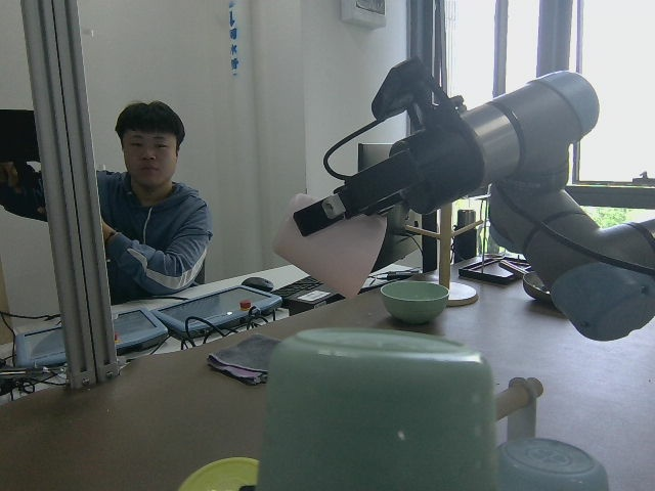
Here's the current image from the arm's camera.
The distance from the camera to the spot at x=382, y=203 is 0.37 m.
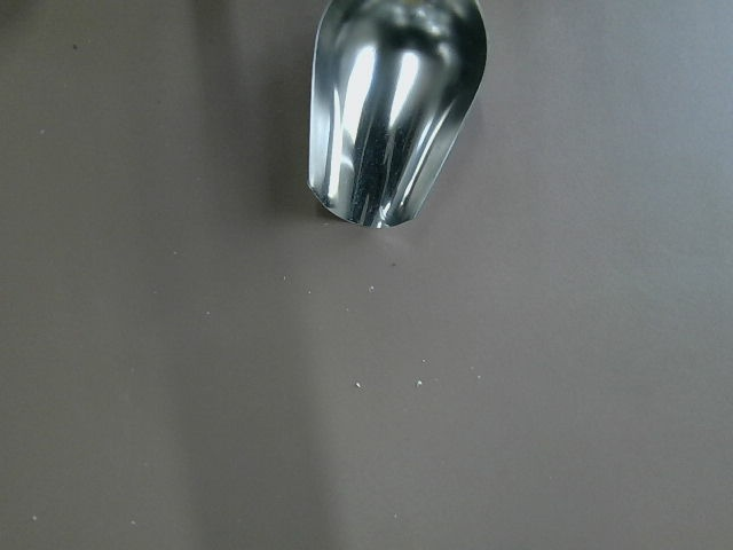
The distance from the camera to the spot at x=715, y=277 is 0.33 m.
